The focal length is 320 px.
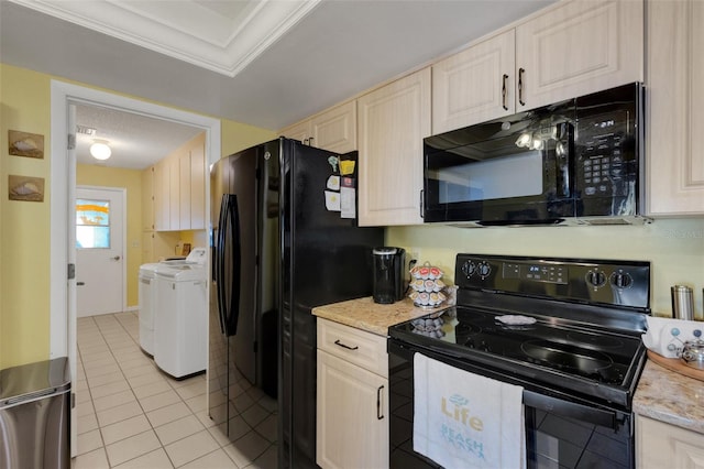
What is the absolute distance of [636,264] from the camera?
120 cm

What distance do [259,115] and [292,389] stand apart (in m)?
1.81

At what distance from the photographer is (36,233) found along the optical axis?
172cm

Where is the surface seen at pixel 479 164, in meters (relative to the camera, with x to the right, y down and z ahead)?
(0.53, -0.29, 1.31)

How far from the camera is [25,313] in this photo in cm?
169

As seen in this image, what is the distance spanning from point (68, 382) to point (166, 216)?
2.86 meters

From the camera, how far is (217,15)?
1.63m

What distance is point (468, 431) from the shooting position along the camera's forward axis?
40.0 inches

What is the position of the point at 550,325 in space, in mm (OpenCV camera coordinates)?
(847, 387, 1348)

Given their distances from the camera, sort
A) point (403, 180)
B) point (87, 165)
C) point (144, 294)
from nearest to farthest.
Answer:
point (403, 180), point (144, 294), point (87, 165)

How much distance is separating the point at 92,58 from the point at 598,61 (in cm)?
220

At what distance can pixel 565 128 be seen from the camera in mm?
1067

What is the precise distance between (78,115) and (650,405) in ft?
13.0

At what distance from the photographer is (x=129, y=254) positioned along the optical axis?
17.4ft

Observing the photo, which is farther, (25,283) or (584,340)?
(25,283)

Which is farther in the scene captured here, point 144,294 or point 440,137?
point 144,294

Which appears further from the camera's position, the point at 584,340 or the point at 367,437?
the point at 367,437

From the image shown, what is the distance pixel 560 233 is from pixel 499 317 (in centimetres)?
46

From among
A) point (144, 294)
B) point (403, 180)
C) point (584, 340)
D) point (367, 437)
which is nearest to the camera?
point (584, 340)

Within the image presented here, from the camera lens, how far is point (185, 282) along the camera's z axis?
9.30ft

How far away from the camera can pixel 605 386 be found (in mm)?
791

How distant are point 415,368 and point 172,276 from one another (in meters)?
2.51

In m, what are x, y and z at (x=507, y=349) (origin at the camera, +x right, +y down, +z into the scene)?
(0.52, 0.39, 1.06)
